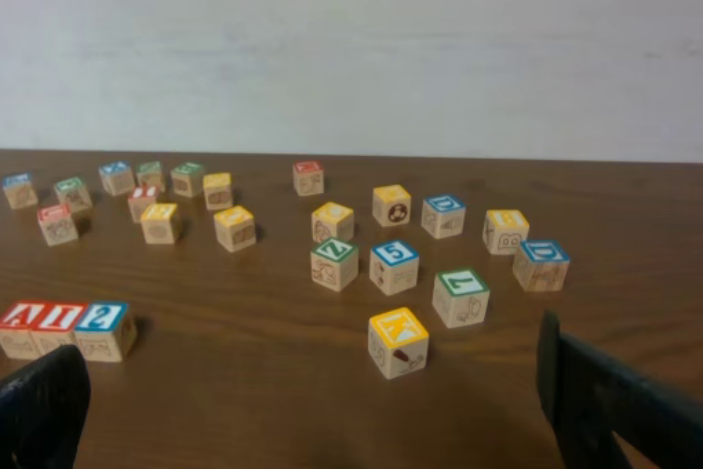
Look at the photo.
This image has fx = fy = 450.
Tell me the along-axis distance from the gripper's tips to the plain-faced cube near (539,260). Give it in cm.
23.7 cm
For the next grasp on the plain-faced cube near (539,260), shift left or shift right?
Right
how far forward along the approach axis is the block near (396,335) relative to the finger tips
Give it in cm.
16.3 cm
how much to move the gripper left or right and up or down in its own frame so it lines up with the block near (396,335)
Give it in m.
Right: 0.059 m / down: 0.120 m
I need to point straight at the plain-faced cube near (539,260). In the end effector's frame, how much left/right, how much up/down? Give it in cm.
Right: 18.5 cm / down: 10.5 cm
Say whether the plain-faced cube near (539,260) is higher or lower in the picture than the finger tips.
Higher
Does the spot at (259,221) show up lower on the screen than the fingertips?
No
